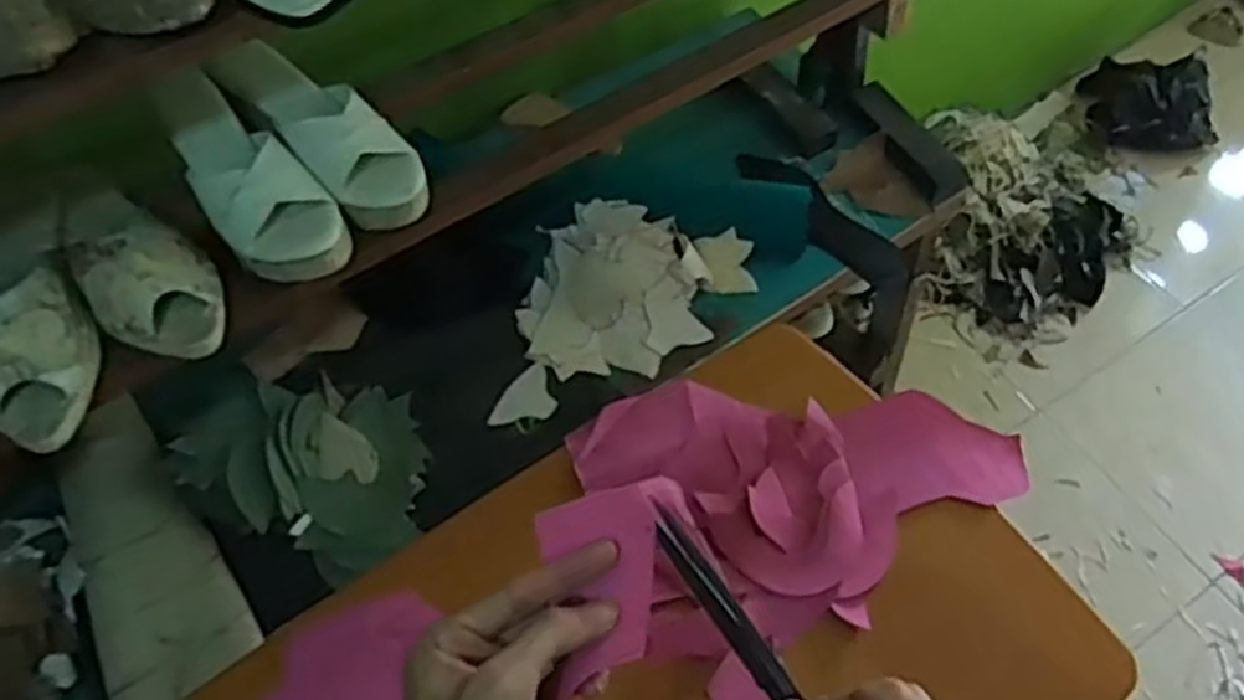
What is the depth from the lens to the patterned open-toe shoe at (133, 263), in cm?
78.2
